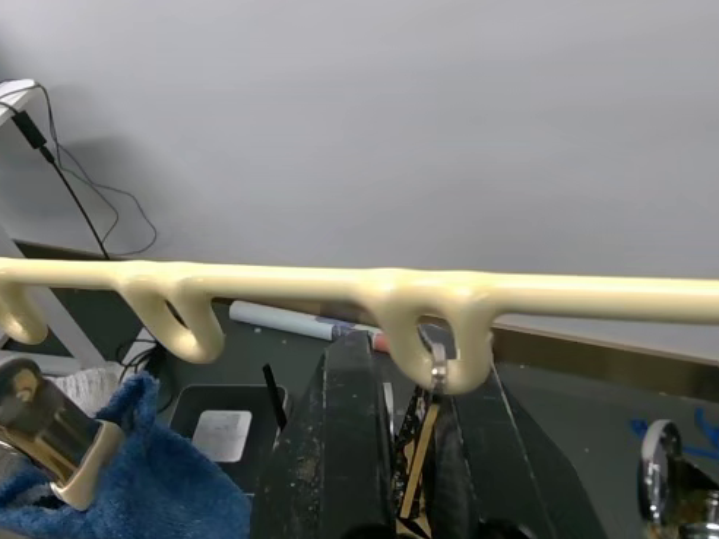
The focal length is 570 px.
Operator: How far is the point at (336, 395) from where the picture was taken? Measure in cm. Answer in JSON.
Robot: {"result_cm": 7.4}
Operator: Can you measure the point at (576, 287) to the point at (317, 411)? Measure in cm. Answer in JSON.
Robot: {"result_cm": 3.4}
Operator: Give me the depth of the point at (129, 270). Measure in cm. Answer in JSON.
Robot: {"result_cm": 8.0}
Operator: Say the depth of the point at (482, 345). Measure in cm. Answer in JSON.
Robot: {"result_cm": 7.2}
